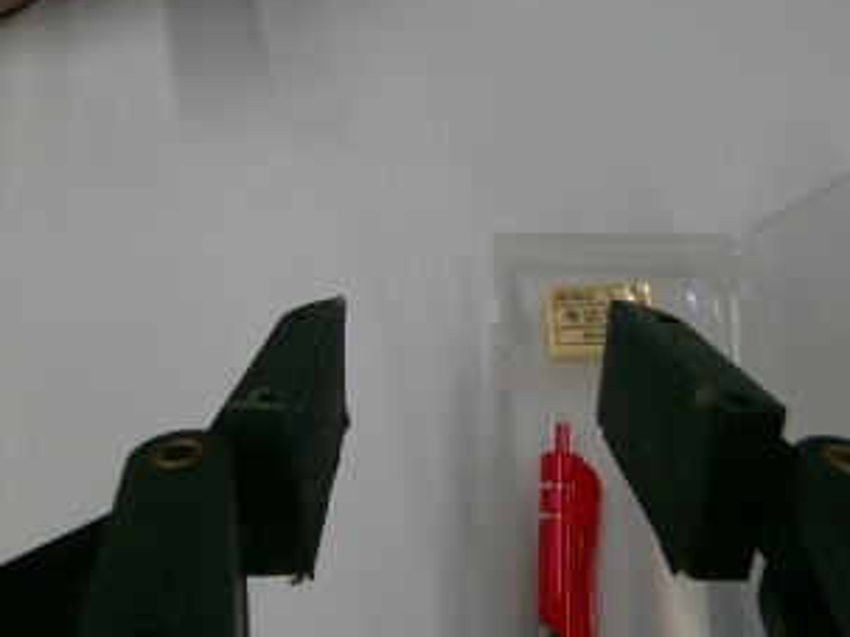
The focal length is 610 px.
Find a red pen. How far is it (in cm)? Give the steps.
Pixel: (570, 523)
Endpoints: (541, 528), (600, 529)
Span in pixels = √((600 - 541)² + (529 - 528)²) = 59 px
True span ≈ 1.6 cm
Distance from the camera = focal length · true span / span in pixels = 610 · 1.6 / 59 = 16.5 cm
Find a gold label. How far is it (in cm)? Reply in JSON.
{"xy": [584, 312], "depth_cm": 18.0}
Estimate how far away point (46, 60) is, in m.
0.270
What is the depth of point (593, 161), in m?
0.219
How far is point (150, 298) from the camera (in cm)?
21.3
